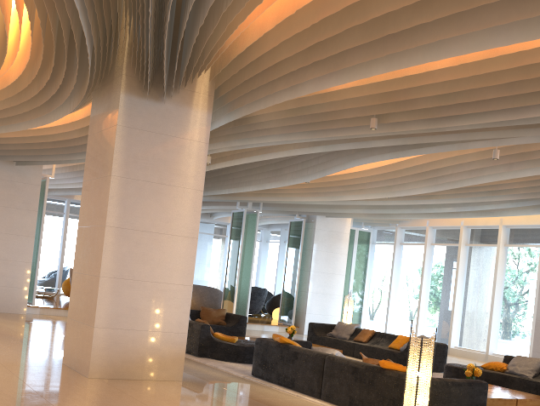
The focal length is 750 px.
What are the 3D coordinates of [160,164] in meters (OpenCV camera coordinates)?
(-1.39, -0.48, 9.65)

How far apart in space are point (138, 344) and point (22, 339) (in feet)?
13.4

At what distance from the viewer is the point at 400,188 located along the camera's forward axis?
1556 cm

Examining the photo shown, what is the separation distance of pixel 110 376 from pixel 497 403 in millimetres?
4996

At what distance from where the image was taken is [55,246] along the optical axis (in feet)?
85.4

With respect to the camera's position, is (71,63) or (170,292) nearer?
(170,292)

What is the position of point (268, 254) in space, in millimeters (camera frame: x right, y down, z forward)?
(-69, 2059, 29788)

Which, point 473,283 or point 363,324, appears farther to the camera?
point 363,324

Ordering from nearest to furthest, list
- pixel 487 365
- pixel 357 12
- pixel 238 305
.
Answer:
pixel 357 12, pixel 487 365, pixel 238 305

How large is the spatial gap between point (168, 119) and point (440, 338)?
1341cm

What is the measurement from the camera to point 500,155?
11.8 m

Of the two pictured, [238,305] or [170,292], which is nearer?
[170,292]

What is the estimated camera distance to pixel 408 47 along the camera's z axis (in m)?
6.79

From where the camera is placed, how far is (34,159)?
1675 centimetres

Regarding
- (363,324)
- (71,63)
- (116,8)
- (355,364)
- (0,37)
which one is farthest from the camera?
(363,324)

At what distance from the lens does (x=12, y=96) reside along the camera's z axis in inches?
484

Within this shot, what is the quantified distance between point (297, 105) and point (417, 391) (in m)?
4.67

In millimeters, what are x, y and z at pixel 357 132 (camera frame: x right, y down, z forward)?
(1172, -936, 10227)

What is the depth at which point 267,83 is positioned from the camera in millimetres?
9035

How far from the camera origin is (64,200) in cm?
2618

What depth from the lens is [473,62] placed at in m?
8.21

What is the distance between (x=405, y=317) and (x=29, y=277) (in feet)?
35.2

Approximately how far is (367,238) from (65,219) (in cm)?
1042
